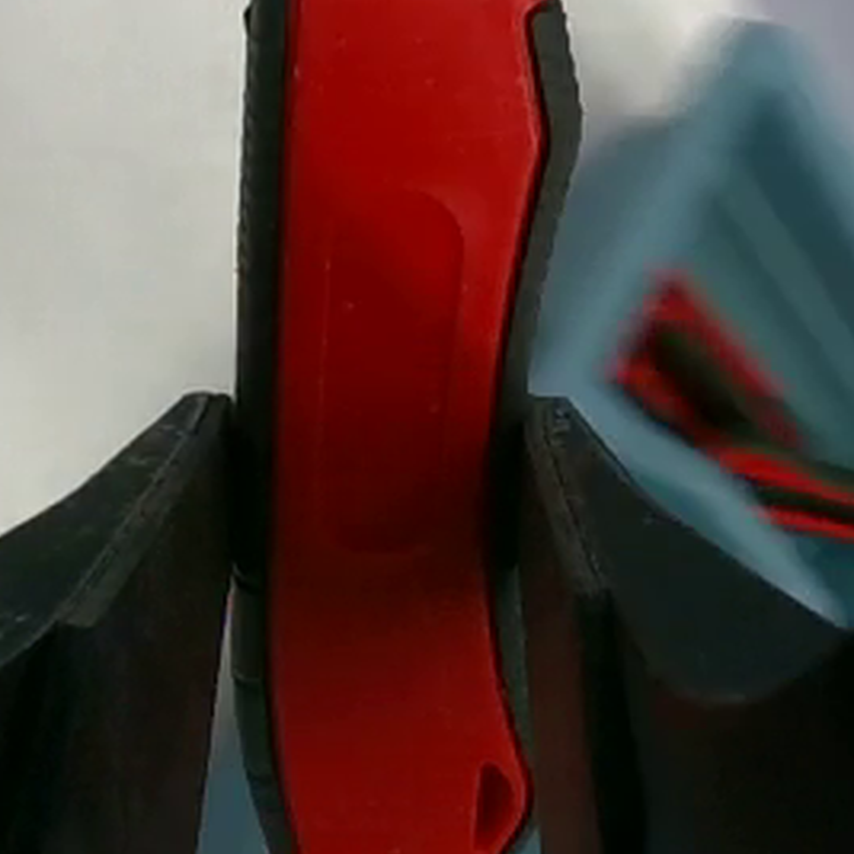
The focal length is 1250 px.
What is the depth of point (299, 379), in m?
0.126
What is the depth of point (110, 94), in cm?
35.9
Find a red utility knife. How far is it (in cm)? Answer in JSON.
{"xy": [407, 110], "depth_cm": 11.9}
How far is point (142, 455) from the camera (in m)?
0.121
